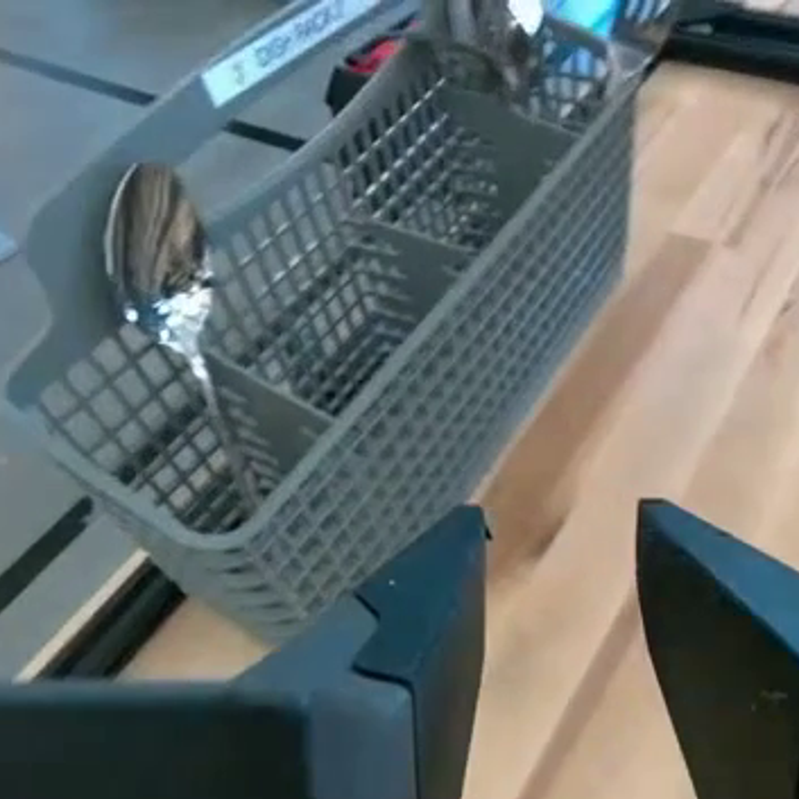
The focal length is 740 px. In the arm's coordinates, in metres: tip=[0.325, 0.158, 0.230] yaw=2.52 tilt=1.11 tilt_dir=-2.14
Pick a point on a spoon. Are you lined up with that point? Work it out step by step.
Spoon: pixel (161, 256)
Spot straight below the gripper: below the picture
Gap right in the picture ~ -0.140 m
Gap up in the picture ~ 0.161 m
Picture right, in the arm's axes = (cos(yaw), sin(yaw)) = (cos(2.52), sin(2.52)) = (-0.813, 0.582)
Picture up, in the arm's axes = (-sin(yaw), cos(yaw)) = (-0.582, -0.813)
Move = gap right * picture right + gap up * picture up = -0.140 * (-0.813, 0.582) + 0.161 * (-0.582, -0.813) = (0.020, -0.212) m
New position = tip + move = (0.325, 0.158) + (0.020, -0.212) = (0.345, -0.054) m
Distance to move = sqrt(0.020**2 + (-0.212)**2) = 0.213 m
Lined up (within 0.02 m)? 0.213 >= 0.02, so no
